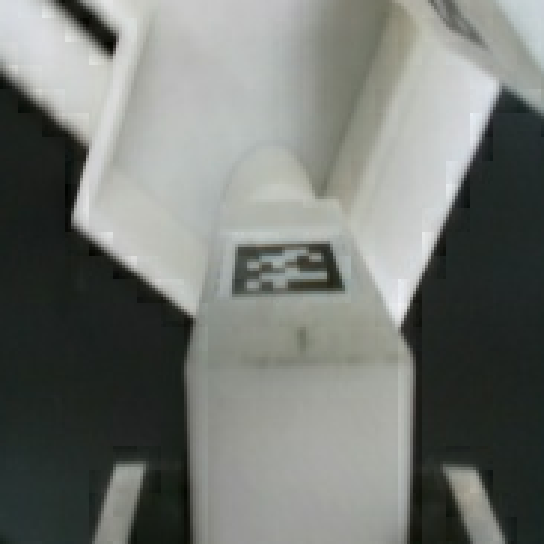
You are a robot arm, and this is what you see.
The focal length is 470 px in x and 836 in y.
how far between point (x=500, y=277) and point (x=245, y=129)
[millimeters] No need to be exact.
98 millimetres

How far from point (x=111, y=266) is point (x=153, y=313)? [millimeters] No need to be exact.
17 millimetres

From where the camera sits, does point (x=245, y=129) lie nearer than point (x=37, y=43)? (Y/N)
N

camera to point (x=503, y=301) distance pls
[millimeters] No need to be exact.
175 millimetres

Give the 3D distance separating point (x=60, y=480) and point (x=37, y=43). [millimeters] No need to be exact.
94 millimetres

Report the depth value at point (x=500, y=277). [millimeters] No need to be exact.
172 millimetres

From where this photo was taken, how far away is point (x=153, y=313)? [millimeters] No need to be exact.
163 millimetres

